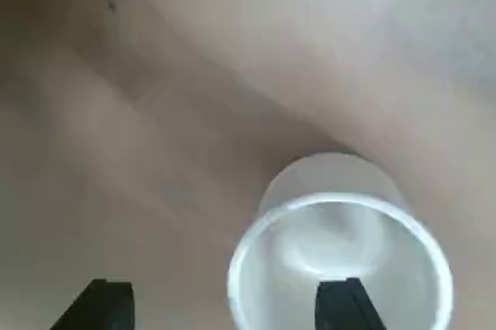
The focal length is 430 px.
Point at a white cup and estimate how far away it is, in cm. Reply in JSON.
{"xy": [335, 220], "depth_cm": 26.4}
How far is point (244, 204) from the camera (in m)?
0.272
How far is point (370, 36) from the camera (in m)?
0.238
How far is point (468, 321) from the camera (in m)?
0.271
